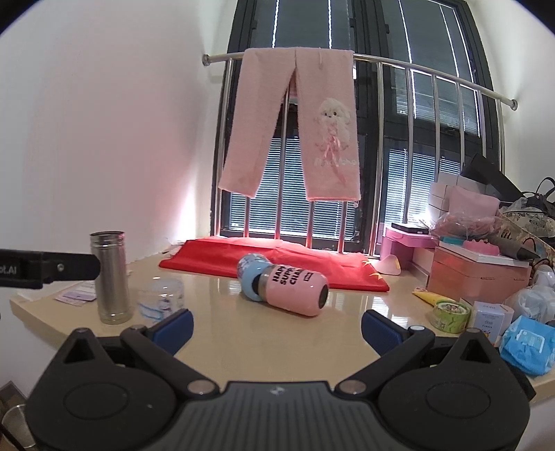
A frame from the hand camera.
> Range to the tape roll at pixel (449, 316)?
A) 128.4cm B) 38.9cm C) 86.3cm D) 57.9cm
B) 38.9cm
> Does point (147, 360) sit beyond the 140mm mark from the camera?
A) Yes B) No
B) No
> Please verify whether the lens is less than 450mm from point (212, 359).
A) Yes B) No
A) Yes
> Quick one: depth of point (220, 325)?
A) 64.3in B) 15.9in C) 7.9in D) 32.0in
B) 15.9in
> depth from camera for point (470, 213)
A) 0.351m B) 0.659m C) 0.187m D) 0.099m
B) 0.659m
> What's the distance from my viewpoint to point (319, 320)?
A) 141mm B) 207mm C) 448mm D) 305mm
C) 448mm
